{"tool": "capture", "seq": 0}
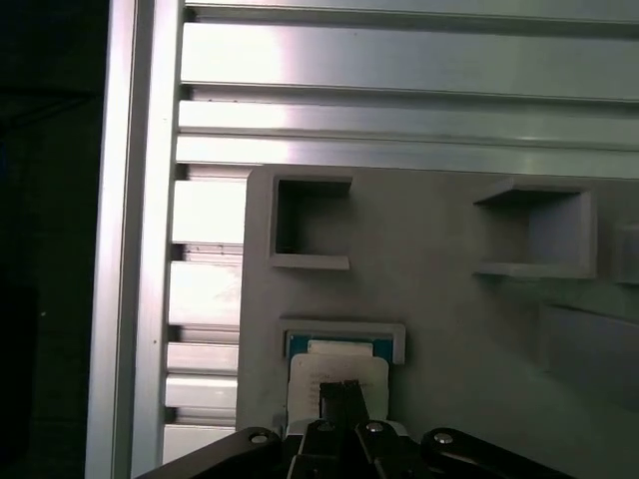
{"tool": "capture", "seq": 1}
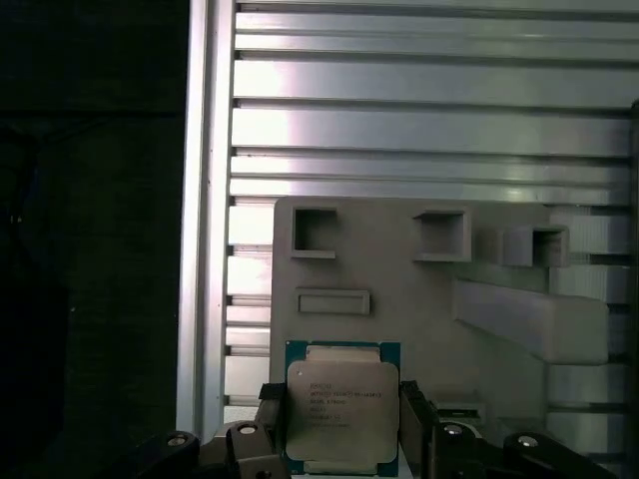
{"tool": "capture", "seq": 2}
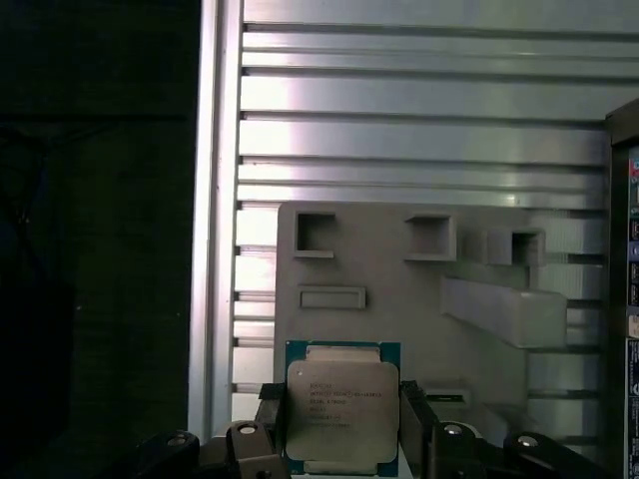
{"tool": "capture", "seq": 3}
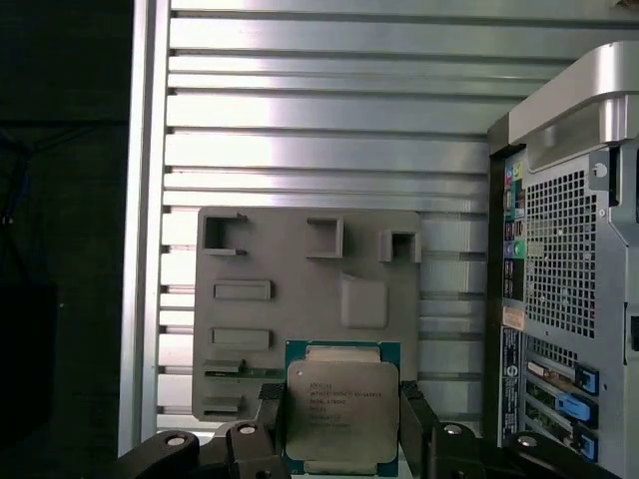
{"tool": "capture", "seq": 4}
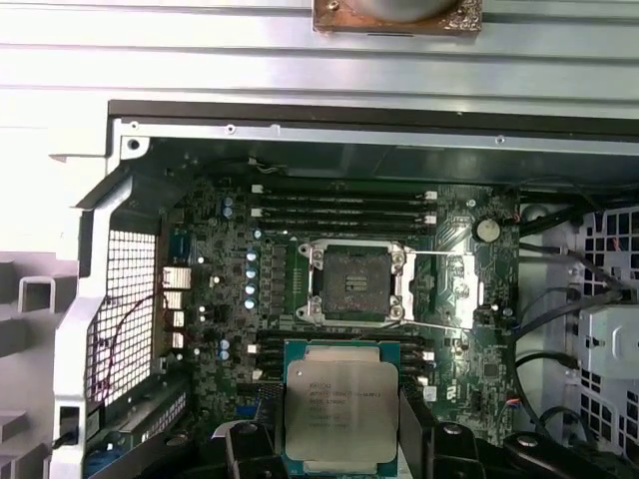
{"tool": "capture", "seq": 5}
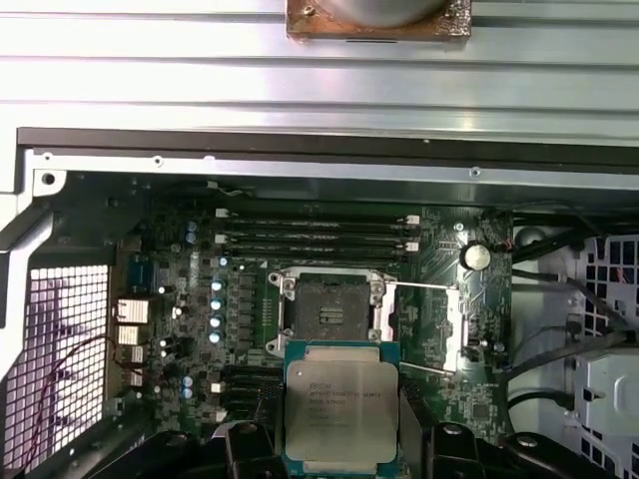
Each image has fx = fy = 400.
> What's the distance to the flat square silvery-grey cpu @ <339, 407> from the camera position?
15.1 cm.
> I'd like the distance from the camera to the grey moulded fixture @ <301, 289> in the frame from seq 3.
38.6 cm.
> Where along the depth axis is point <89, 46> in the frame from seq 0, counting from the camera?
104.2 cm.
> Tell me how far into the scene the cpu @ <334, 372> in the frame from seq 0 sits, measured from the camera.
17.1 cm.
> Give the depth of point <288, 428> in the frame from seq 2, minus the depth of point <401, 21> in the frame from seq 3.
-24.9 cm.
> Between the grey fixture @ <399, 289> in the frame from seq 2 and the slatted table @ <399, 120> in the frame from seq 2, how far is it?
14.9 cm.
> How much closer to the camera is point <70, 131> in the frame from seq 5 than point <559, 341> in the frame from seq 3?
11.1 cm.
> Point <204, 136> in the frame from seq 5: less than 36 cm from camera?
Yes.
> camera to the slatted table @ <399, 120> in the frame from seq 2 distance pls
35.0 cm.
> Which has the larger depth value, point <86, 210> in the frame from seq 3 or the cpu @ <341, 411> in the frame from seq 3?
Point <86, 210> in the frame from seq 3.
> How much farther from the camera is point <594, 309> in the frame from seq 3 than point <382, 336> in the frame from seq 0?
7.1 cm.
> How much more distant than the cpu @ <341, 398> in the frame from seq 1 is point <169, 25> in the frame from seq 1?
101.8 cm.
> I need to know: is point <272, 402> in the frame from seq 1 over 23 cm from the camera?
No.
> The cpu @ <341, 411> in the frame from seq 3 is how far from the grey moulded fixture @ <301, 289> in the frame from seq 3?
23.8 cm.
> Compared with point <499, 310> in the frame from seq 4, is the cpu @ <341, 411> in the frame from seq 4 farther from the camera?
No.
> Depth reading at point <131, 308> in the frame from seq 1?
115.1 cm.
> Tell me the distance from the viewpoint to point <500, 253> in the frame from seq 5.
31.7 cm.
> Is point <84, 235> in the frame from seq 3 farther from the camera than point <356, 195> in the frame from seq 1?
Yes.
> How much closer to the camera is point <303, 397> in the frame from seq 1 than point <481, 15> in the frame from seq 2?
20.1 cm.
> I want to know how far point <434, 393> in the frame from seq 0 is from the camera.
18.6 cm.
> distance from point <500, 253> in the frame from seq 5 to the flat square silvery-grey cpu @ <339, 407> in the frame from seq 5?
22.3 cm.
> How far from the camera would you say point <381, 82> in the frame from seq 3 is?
39.7 cm.
